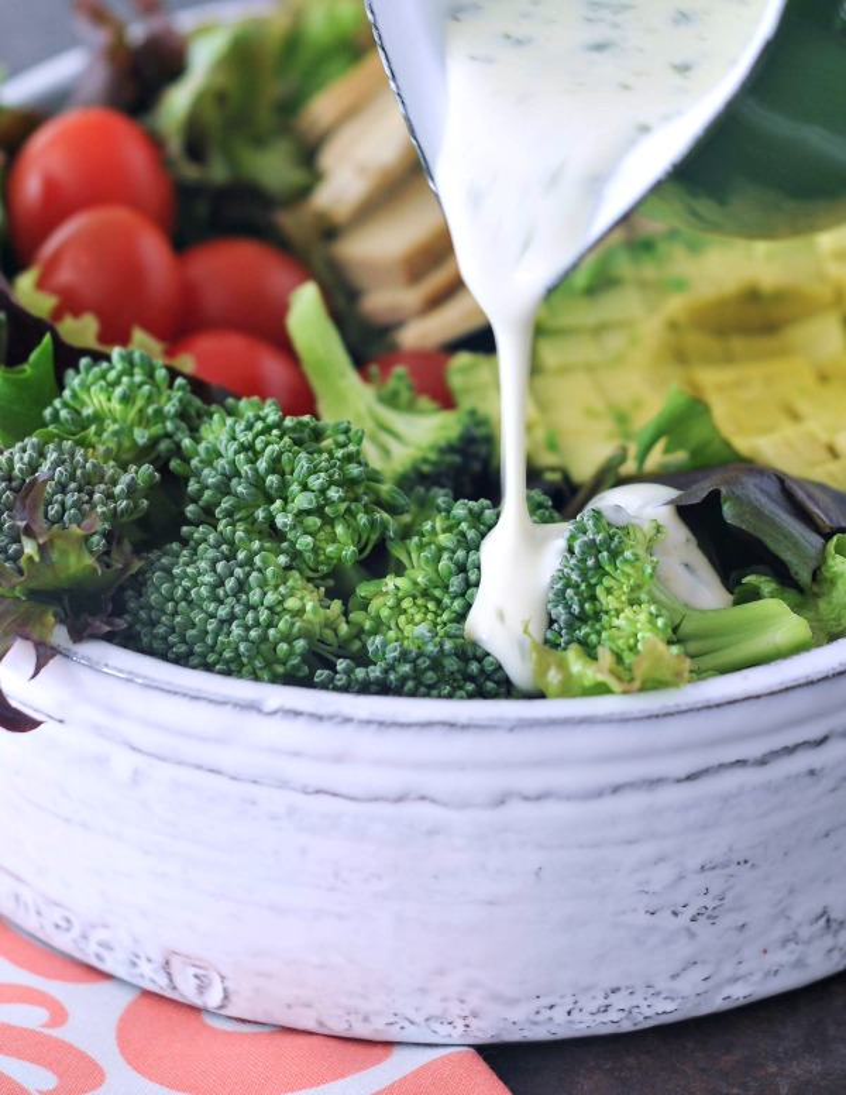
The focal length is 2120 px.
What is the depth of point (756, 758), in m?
0.320
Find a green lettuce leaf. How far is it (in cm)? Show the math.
Position in the image: (605, 670)
Edge pixels: (532, 672), (690, 669)
Size in pixels = √((690 - 532)² + (672 - 669)²) = 158 px
Real size ≈ 2.4 cm
Depth = focal length × real size / size in pixels = 2120 × 2.4 / 158 = 32.2 cm
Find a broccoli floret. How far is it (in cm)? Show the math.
Position in the image: (646, 618)
Edge pixels: (550, 599), (804, 649)
Size in pixels = √((804 - 550)² + (649 - 599)²) = 259 px
Real size ≈ 4.0 cm
Depth = focal length × real size / size in pixels = 2120 × 4.0 / 259 = 32.7 cm
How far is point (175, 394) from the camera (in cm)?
36.8
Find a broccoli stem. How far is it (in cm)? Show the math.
Position in the image: (325, 356)
Edge pixels: (299, 287), (354, 424)
Size in pixels = √((354 - 299)² + (424 - 287)²) = 148 px
Real size ≈ 3.0 cm
Depth = focal length × real size / size in pixels = 2120 × 3.0 / 148 = 43.0 cm
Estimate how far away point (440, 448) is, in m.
0.413
